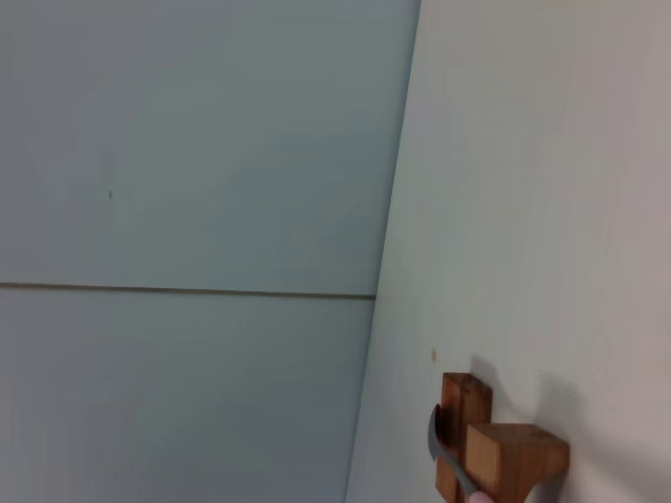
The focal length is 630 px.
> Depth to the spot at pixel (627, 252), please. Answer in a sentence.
Along the camera's viewing axis, the spot at pixel (627, 252) is 21.7 cm out.
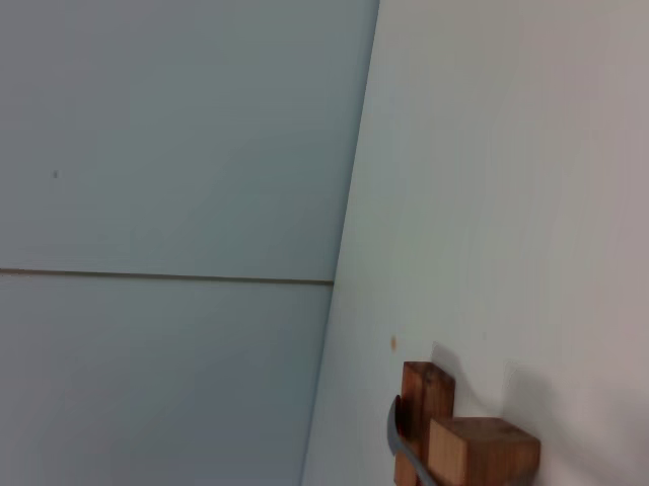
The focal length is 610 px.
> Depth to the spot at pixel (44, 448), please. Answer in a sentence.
Along the camera's viewing axis, the spot at pixel (44, 448) is 49.9 cm out.
